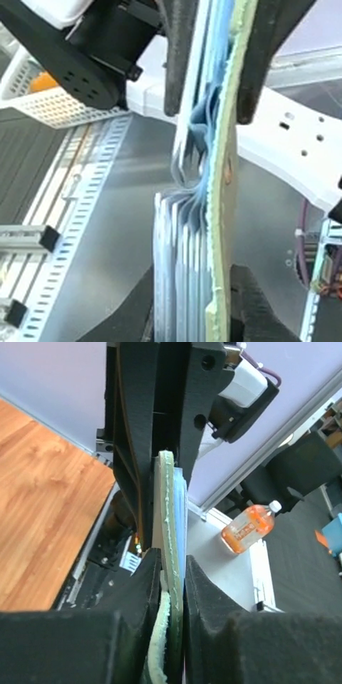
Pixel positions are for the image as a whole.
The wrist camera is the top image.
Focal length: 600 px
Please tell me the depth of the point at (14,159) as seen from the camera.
102.1 in from the camera.
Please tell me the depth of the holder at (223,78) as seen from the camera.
4.7 in from the camera.
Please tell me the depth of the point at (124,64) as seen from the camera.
18.7 in from the camera.
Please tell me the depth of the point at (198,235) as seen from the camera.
4.2 in from the camera.
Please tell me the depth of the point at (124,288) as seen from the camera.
28.1 in from the camera.
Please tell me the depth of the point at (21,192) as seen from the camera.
95.2 in from the camera.
